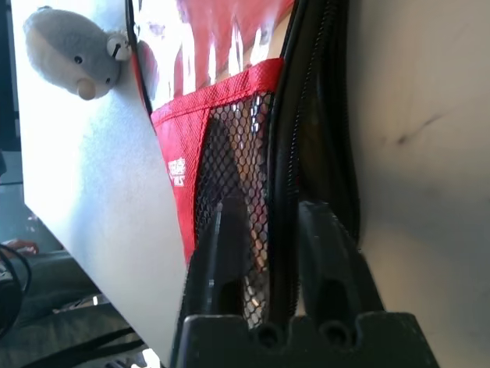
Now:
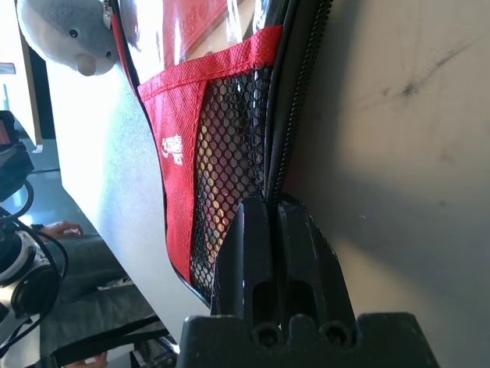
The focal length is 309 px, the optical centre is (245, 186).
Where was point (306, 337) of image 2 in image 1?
on the gripper
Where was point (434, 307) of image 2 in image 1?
hidden
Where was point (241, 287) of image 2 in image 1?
on the gripper
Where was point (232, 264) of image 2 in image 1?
on the gripper
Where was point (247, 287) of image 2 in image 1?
on the gripper
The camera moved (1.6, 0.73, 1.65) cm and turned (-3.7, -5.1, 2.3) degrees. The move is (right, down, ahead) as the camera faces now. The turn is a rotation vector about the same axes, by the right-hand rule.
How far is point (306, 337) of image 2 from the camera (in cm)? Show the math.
In image 1: it moves with the camera, so can't triangulate
Depth ≈ 6.0 cm
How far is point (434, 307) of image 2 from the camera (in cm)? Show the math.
In image 1: hidden, so can't triangulate
Depth ≈ 11.2 cm
